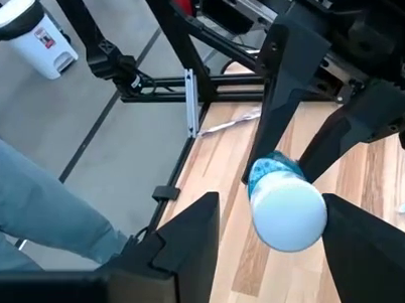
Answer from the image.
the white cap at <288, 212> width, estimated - 22 mm
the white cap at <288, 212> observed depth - 95 mm
